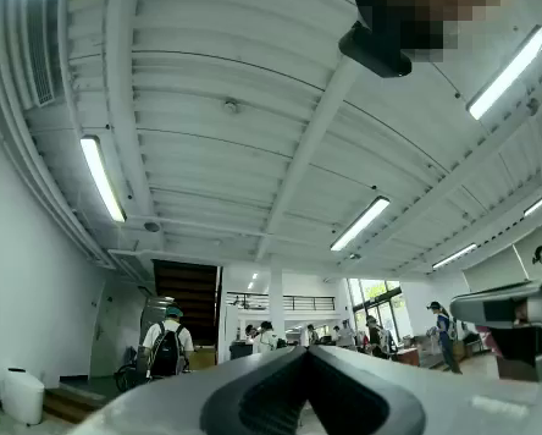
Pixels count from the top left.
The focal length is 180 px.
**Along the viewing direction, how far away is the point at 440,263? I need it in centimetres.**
About 300.1 centimetres

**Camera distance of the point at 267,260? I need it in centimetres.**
About 323.7 centimetres

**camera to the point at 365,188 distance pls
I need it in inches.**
About 81.9 inches

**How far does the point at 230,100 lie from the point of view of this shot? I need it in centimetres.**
About 143.6 centimetres

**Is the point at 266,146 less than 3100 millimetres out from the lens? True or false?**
True

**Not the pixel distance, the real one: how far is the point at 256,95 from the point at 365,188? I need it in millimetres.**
About 1554 millimetres

